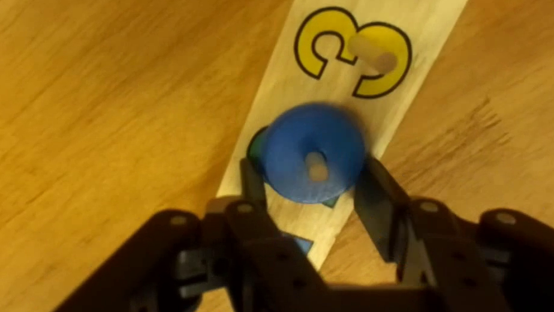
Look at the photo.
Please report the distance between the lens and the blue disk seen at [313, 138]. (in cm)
16.4 cm
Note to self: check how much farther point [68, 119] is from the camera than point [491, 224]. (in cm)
4.5 cm
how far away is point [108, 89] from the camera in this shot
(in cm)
16.6 cm
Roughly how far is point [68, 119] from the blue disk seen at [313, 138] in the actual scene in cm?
9.8 cm
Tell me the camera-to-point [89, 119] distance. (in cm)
17.1 cm
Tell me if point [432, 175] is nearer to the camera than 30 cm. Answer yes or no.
yes
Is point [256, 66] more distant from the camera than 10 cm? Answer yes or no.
yes
